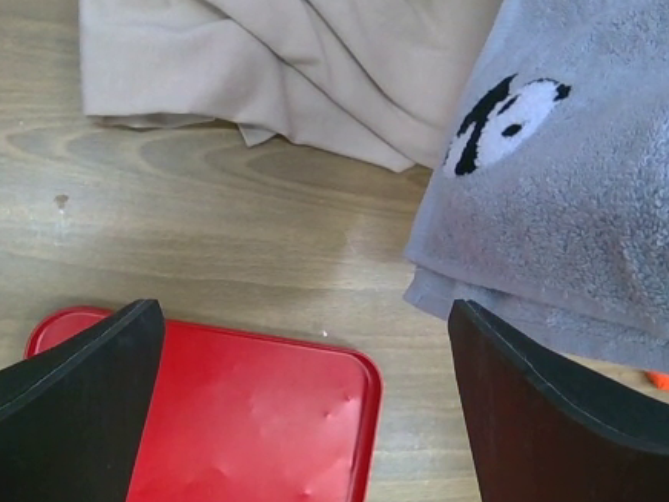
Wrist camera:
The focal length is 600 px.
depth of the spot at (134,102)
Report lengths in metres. The distance from the camera to the spot at (134,102) is 0.279 metres.
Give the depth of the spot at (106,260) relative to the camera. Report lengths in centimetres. The spot at (106,260) lies at roughly 30.7 centimetres from the camera.
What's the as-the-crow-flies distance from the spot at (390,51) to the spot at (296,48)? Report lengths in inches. A string stretched from the spot at (390,51) to the spot at (296,48) would measure 2.1 inches.
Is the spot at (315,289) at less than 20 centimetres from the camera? no
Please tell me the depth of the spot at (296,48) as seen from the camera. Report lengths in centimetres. The z-distance from the camera to the spot at (296,48) is 30.9 centimetres.
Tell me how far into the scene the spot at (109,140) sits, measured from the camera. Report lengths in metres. Measured from the camera, the spot at (109,140) is 0.306 metres away.
